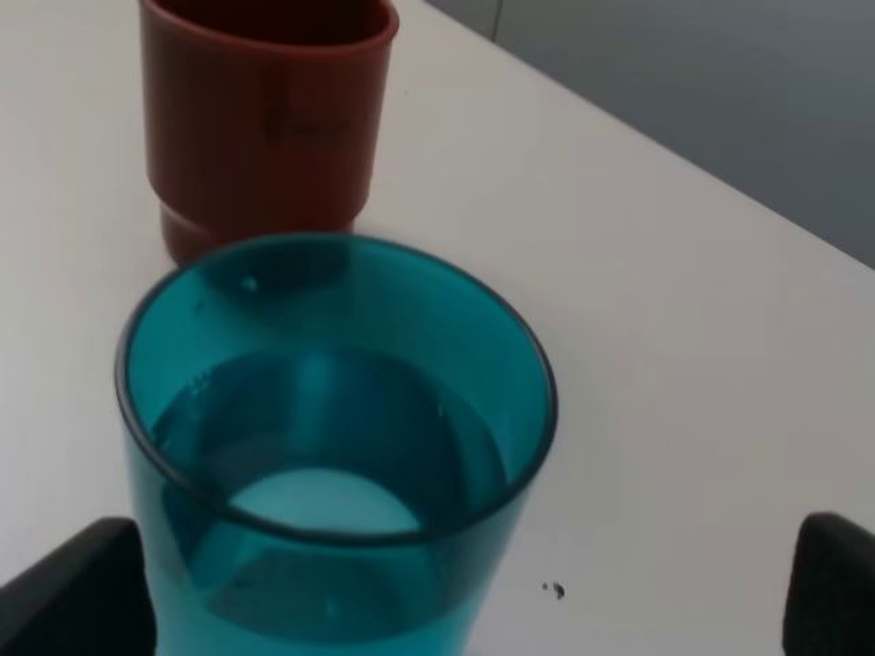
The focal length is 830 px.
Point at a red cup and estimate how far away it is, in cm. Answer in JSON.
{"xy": [263, 89], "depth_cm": 24.4}
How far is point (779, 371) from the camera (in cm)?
32.7
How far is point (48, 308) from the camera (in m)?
0.279
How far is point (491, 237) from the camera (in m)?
0.354
